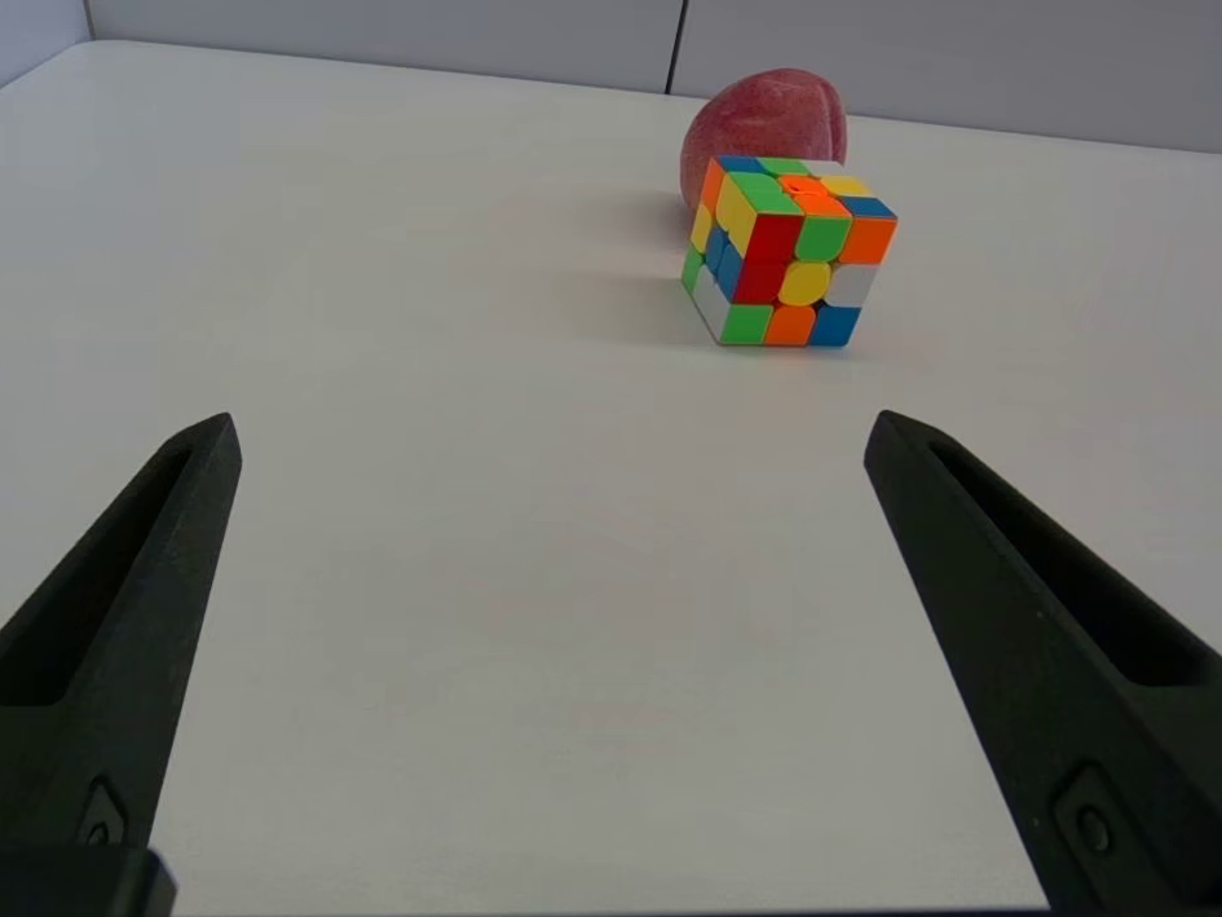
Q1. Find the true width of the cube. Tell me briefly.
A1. Best guess: 76 mm.

